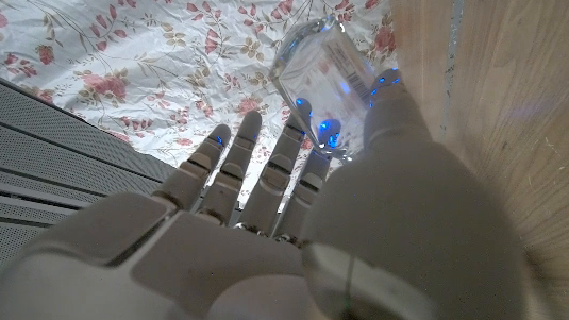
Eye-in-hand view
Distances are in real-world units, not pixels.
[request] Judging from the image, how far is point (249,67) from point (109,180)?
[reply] 1.213 meters.
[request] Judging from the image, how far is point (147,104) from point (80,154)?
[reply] 0.957 meters.
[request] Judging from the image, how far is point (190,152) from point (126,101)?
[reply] 0.264 meters.
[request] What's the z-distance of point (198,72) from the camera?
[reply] 0.594 meters.
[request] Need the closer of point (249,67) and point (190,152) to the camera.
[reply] Point (249,67).
